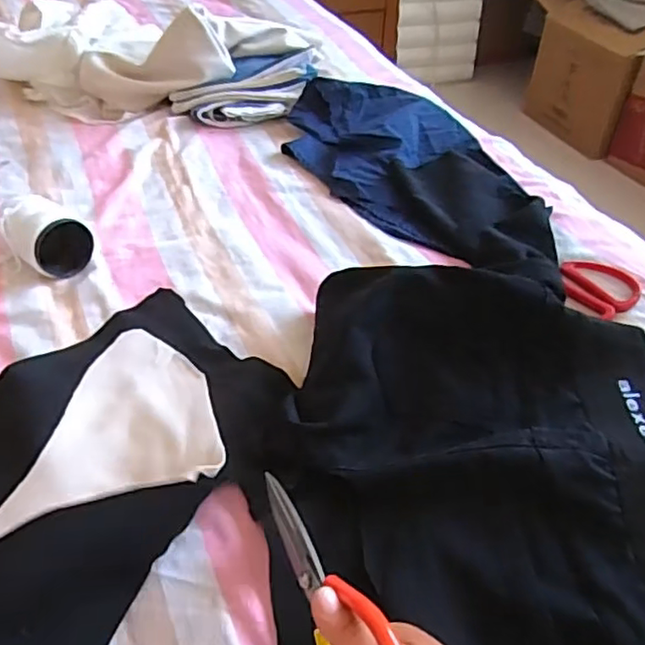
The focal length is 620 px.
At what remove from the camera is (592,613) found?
0.395m

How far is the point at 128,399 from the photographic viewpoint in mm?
524

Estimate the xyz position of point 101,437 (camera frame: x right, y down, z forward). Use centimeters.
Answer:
(-17.7, 9.2, 49.6)

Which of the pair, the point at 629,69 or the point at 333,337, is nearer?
the point at 333,337

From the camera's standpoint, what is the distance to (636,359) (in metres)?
0.533

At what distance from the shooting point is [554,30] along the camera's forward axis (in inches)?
78.32

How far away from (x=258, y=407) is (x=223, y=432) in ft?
0.120

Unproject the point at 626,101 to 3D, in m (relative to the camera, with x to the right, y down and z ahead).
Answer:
(0.902, -0.656, 1.831)

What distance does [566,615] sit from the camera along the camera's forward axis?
396 mm

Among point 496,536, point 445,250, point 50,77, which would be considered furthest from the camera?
point 50,77

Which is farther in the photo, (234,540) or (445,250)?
(445,250)

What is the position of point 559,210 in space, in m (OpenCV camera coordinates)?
(0.279, -0.132, 0.726)

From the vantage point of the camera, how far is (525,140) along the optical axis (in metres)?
2.086

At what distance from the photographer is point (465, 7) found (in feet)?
7.114

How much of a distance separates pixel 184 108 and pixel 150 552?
0.690m

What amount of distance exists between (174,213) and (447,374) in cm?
39.4

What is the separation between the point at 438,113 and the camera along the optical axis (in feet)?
2.856

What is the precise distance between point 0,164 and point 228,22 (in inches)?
14.94

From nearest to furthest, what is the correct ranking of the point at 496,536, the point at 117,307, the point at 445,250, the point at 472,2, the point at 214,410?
1. the point at 496,536
2. the point at 214,410
3. the point at 117,307
4. the point at 445,250
5. the point at 472,2

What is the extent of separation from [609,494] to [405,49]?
2074 millimetres

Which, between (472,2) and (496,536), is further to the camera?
(472,2)

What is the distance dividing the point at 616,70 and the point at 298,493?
6.146 feet

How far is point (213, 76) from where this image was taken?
0.911 m
